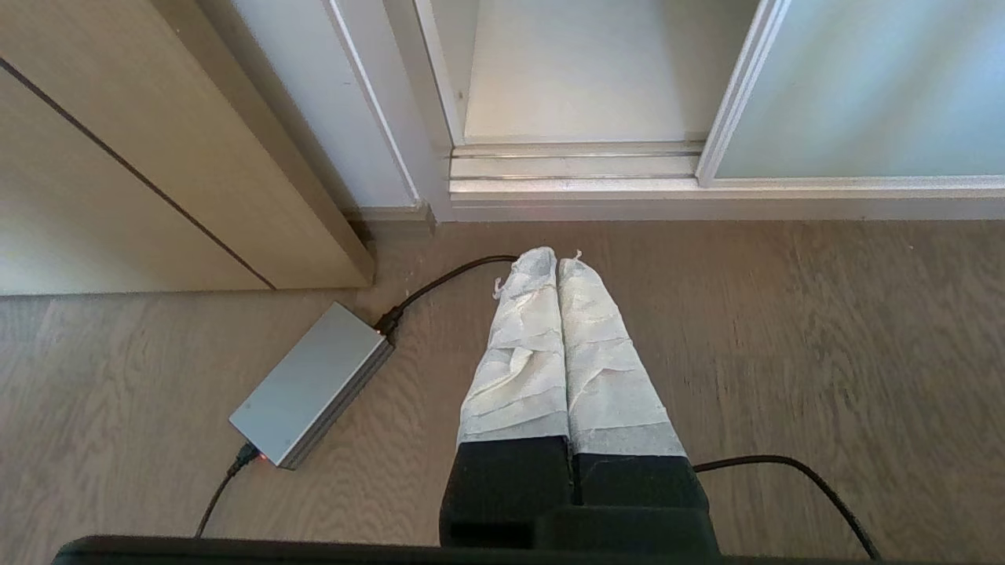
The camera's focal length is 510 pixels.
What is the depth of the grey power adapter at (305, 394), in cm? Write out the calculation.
True size: about 20.4 cm
Edges: (258, 447), (367, 325)
Size in pixels = sqrt((367 - 258)^2 + (447 - 325)^2) = 164 px
Distance = focal length * true size / size in pixels = 510 * 20.4 / 164 = 63.4 cm
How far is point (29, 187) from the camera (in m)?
0.539
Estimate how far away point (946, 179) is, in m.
0.722
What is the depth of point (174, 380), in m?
0.764
